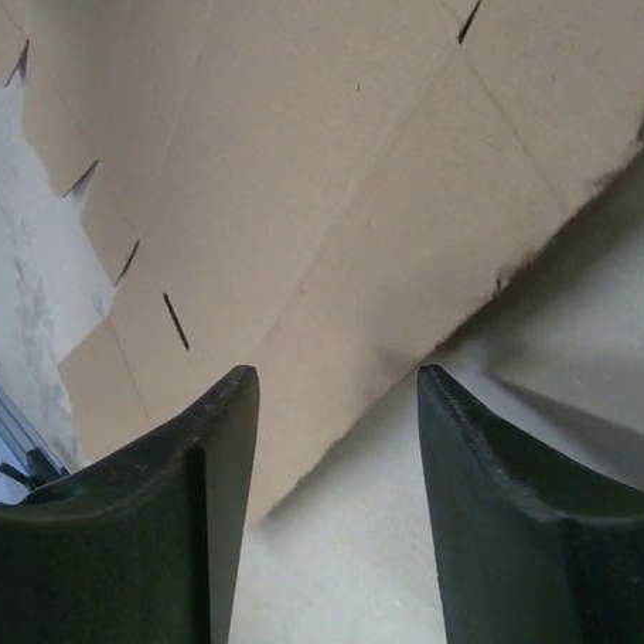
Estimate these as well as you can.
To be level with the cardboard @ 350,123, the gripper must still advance 6.3 cm.
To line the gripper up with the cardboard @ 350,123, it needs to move 0.4 cm to the right.
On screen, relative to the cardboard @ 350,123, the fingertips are lower.
